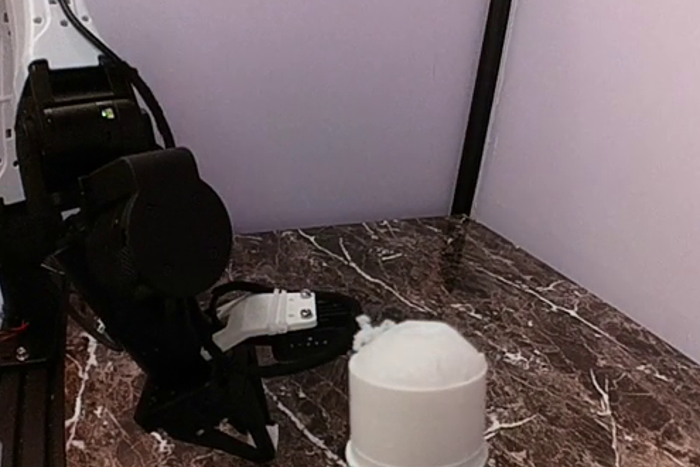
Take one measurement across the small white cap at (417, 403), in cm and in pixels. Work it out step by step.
Physical size ≈ 2.0 cm
Opposite edges: (349, 403), (484, 403)
Size in pixels = 484 - 349 = 135 px
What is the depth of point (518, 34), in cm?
83.2
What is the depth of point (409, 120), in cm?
85.9
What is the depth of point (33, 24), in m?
0.208
